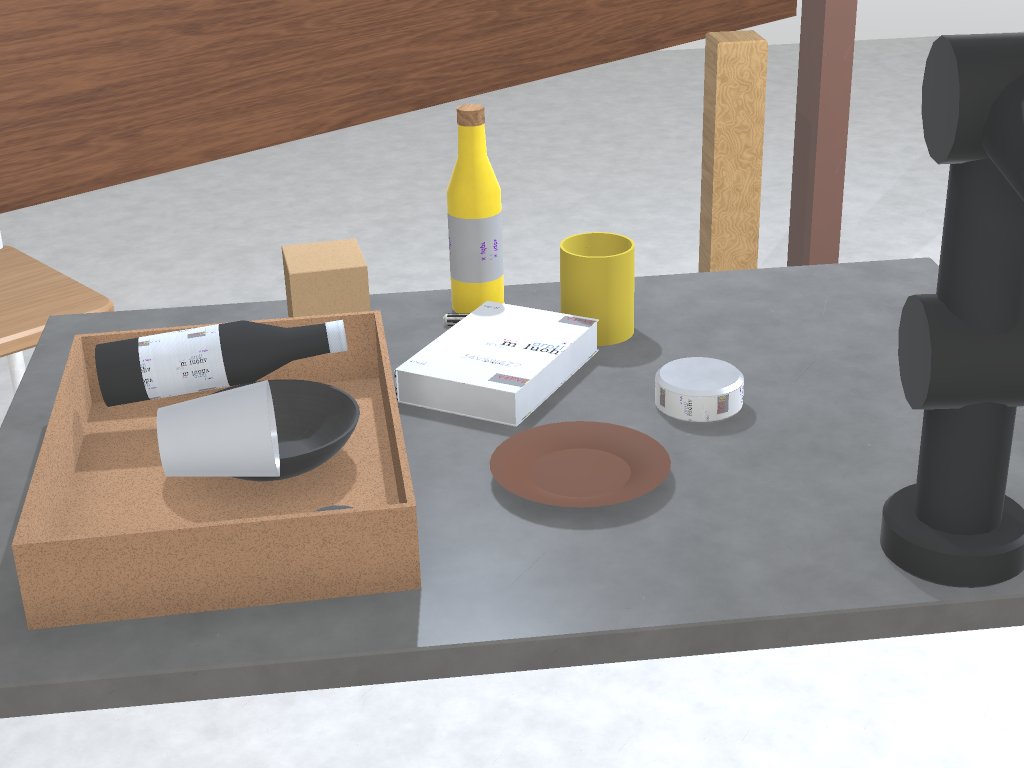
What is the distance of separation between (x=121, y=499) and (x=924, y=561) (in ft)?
2.232

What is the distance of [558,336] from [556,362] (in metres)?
0.048

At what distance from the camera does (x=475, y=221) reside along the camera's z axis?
1.610 metres

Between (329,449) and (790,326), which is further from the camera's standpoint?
(790,326)

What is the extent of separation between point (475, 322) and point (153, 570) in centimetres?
53.4

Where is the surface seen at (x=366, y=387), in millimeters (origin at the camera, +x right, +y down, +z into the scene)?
(-147, 4, 1489)

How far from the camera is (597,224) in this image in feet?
13.154

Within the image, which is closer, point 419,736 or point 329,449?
point 329,449

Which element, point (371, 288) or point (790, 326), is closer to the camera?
point (790, 326)

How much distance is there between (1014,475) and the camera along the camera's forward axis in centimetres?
129.7

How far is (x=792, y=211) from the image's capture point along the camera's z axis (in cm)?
339.1

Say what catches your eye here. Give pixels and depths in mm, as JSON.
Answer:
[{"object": "can", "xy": [699, 390], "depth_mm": 1389}, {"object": "bottle", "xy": [474, 218], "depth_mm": 1609}]

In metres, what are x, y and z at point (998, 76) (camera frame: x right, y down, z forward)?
(0.325, -0.206, 0.986)

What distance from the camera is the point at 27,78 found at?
4161 mm

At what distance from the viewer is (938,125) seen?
1.033 meters

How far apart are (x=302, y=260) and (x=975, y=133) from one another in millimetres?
771

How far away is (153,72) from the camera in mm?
4420

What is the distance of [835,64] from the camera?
3.105 meters
